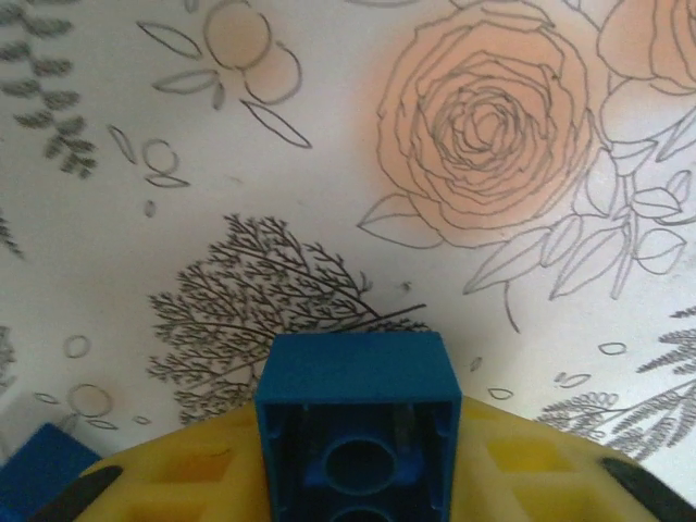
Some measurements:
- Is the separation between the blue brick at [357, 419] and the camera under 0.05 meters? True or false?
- false
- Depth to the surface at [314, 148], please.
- 0.074 meters
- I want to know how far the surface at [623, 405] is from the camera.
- 0.093 meters
